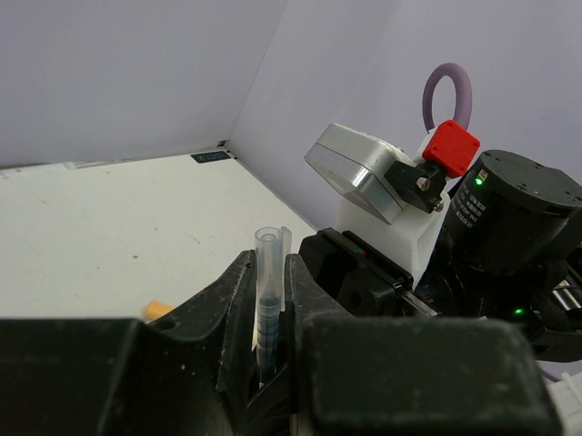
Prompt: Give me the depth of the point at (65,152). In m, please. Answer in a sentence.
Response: In this image, the depth of the point at (65,152) is roughly 0.626 metres.

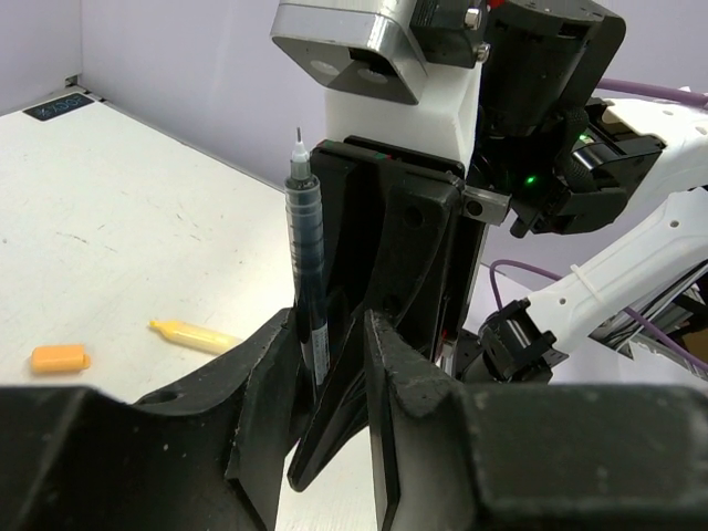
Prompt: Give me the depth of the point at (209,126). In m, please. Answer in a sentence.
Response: In this image, the depth of the point at (209,126) is roughly 0.752 metres.

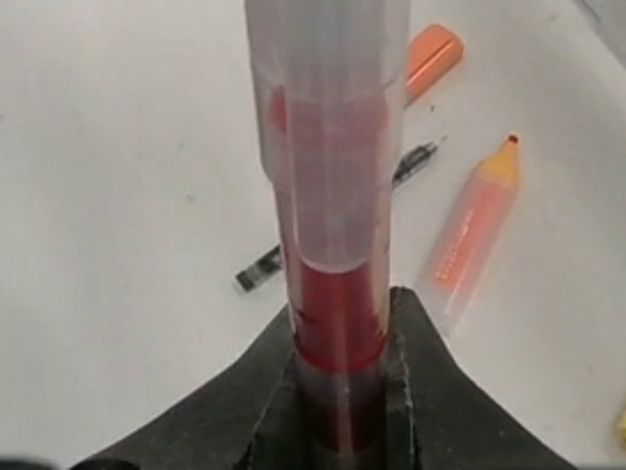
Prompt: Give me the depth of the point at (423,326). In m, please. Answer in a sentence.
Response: In this image, the depth of the point at (423,326) is roughly 0.125 metres.

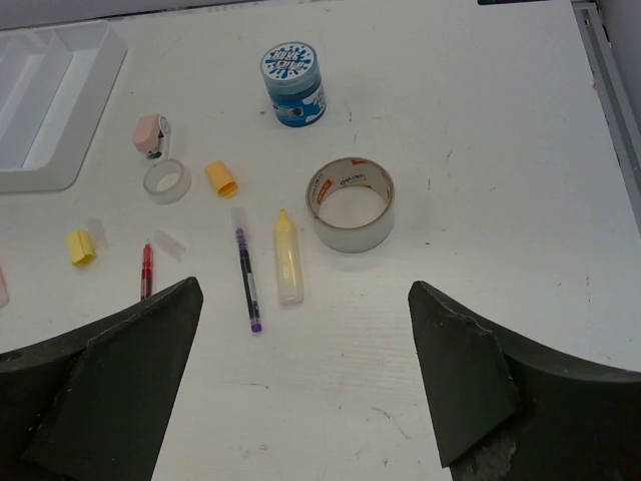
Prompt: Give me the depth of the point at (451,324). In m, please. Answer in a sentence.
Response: In this image, the depth of the point at (451,324) is roughly 0.106 metres.

